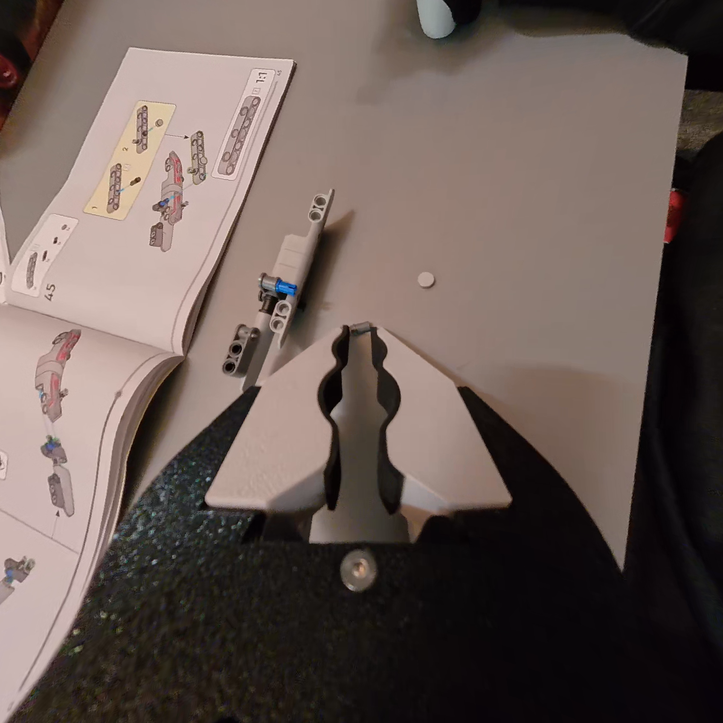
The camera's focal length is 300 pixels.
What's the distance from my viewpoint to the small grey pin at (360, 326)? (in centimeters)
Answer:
15.3
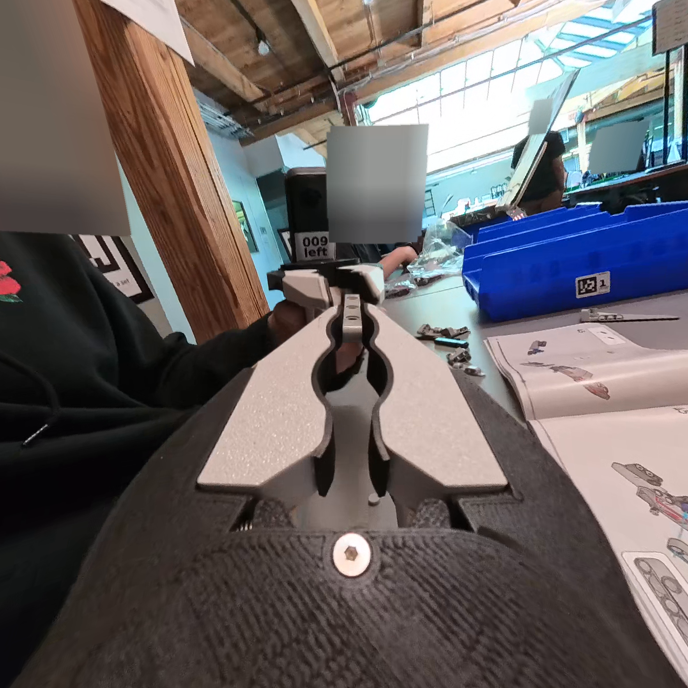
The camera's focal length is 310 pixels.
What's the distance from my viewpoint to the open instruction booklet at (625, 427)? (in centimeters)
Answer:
21.0
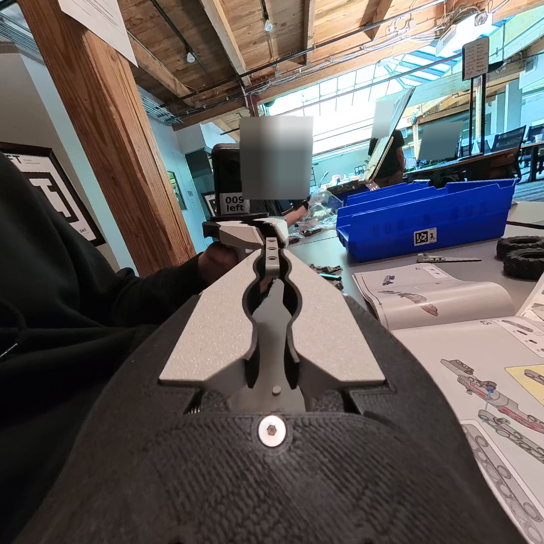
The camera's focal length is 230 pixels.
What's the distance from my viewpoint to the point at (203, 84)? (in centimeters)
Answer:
455.2
